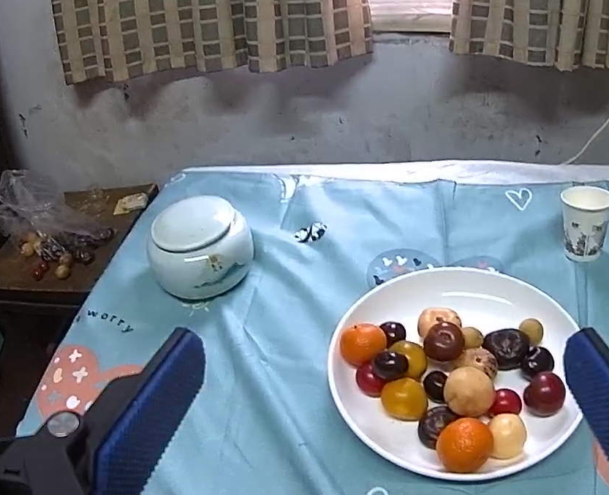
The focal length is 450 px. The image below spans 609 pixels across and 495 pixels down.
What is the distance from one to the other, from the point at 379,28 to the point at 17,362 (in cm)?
142.9

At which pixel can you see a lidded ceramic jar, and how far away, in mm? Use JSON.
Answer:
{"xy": [200, 246], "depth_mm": 511}

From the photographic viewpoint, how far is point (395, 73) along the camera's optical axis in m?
1.069

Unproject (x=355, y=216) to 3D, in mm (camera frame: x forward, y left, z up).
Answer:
(638, -73, 44)

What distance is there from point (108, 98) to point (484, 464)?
1333mm

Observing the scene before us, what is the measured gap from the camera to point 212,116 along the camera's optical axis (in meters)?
1.222

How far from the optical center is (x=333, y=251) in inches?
23.07

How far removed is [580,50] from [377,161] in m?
0.629

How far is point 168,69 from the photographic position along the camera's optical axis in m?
1.111

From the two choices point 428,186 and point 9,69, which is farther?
point 9,69

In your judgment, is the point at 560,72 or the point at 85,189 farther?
the point at 85,189

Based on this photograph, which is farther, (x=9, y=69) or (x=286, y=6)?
(x=9, y=69)

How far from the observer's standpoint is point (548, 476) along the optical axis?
1.016ft

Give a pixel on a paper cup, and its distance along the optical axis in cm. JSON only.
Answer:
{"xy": [585, 222], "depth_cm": 46.9}

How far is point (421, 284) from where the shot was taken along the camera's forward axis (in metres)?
0.490

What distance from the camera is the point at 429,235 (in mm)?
585

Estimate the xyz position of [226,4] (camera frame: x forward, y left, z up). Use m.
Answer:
(0.921, 0.200, 0.549)

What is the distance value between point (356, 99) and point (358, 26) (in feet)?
0.699

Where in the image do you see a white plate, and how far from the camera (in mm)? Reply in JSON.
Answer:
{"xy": [383, 441], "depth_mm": 358}

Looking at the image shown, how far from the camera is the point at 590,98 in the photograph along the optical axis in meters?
0.993
